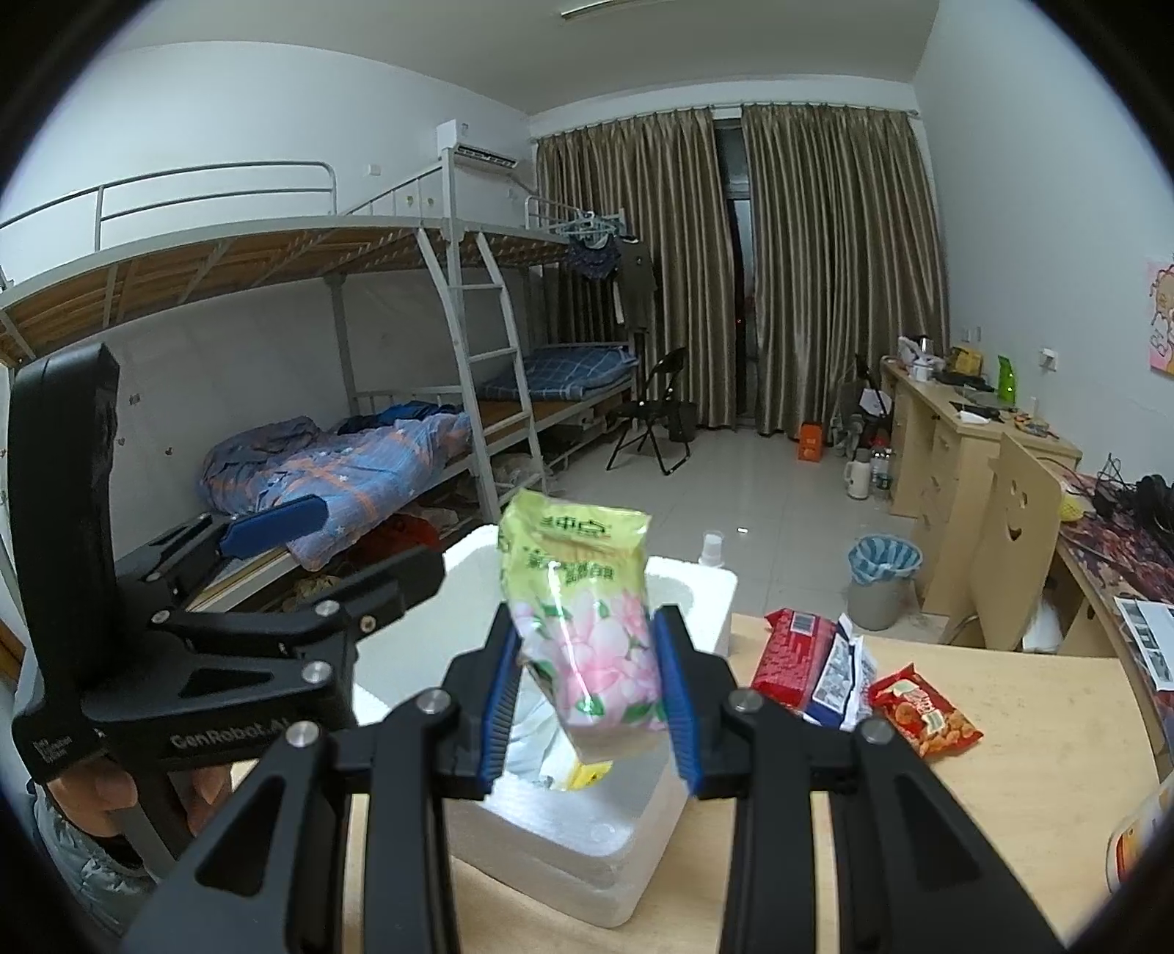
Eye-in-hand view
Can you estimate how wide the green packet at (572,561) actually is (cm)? About 3.1 centimeters
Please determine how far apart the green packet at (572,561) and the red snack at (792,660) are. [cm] About 29.3 centimeters
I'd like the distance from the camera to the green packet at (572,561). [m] About 0.110 meters
